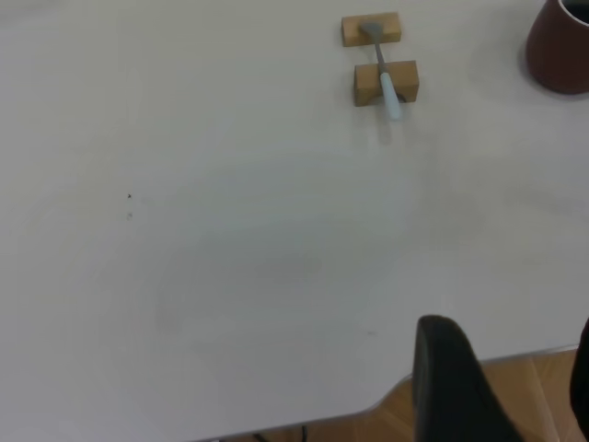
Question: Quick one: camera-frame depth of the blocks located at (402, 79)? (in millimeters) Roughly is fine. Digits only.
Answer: 548

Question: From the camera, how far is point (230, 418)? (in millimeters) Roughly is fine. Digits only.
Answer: 446

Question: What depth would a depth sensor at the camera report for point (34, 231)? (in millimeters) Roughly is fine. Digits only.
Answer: 528

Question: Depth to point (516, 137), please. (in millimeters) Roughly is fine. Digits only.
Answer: 546

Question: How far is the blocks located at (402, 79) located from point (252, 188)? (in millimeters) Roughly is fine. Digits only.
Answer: 179

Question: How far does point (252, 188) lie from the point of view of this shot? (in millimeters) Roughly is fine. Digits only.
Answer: 537

